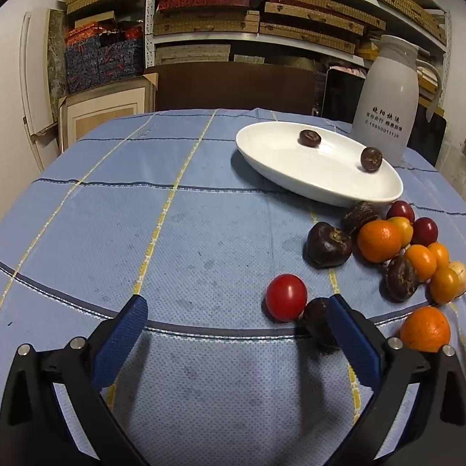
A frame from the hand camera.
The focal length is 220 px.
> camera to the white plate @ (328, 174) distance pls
Roughly 29.7 cm.
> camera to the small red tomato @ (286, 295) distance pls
Roughly 13.4 cm.
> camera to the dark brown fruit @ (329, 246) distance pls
Roughly 16.9 cm.
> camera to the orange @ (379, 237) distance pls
Roughly 16.4 cm.
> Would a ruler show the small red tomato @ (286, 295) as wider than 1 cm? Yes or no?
Yes.
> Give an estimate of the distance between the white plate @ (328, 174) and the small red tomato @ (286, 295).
Roughly 23.2 cm.
